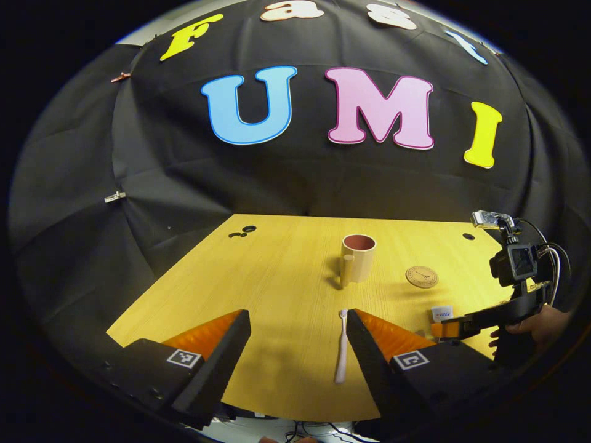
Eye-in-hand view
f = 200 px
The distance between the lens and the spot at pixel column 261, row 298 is 37.0 cm.
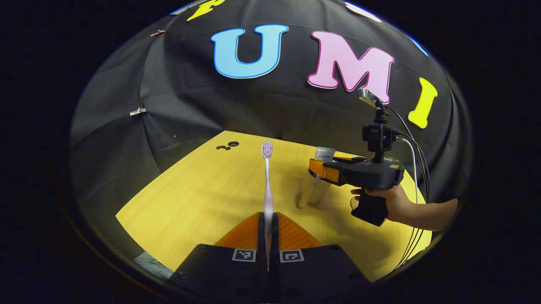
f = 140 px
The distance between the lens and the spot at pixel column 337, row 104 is 45.4 cm.
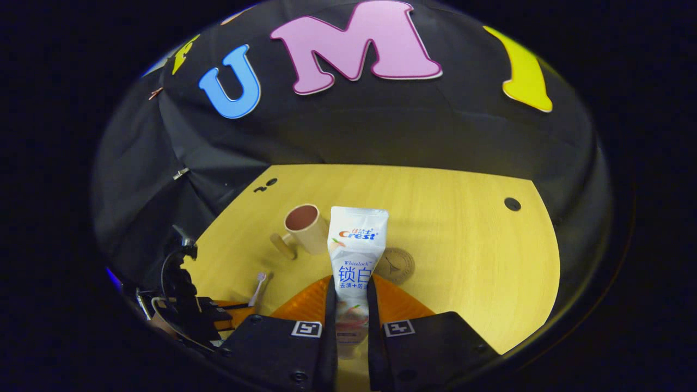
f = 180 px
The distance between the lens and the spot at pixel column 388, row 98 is 34.8 cm.
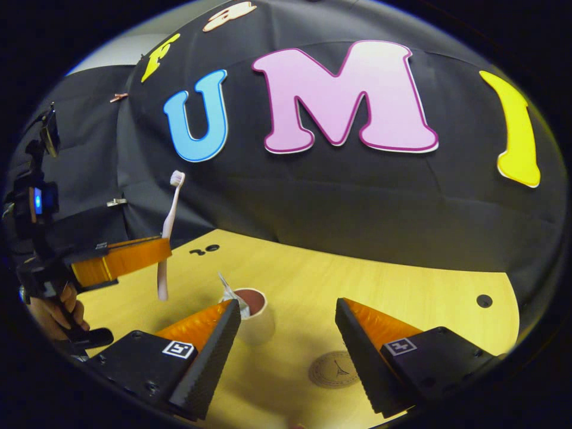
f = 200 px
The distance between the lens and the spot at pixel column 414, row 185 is 32.0 cm.
